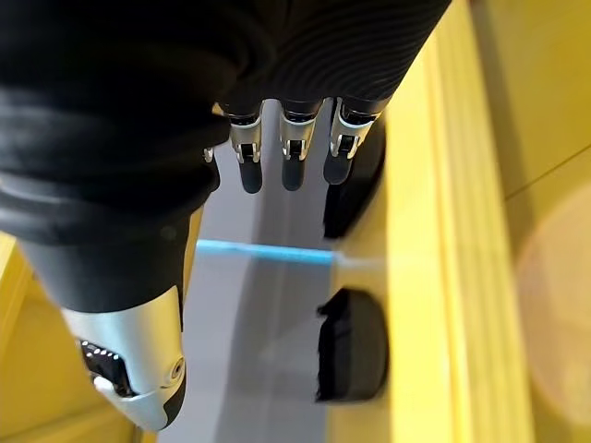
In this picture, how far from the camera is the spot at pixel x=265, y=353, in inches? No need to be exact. It's about 30 inches away.
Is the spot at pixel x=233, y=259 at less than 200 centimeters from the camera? yes
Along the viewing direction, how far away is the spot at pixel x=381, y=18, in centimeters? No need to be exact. It's roughly 6 centimeters from the lens.
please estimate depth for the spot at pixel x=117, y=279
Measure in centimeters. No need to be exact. It's about 6 centimeters away.
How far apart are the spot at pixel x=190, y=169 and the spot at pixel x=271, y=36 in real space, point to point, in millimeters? Best guess: 30 millimeters.
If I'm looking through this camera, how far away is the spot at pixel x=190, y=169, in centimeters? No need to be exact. Close to 6 centimeters.
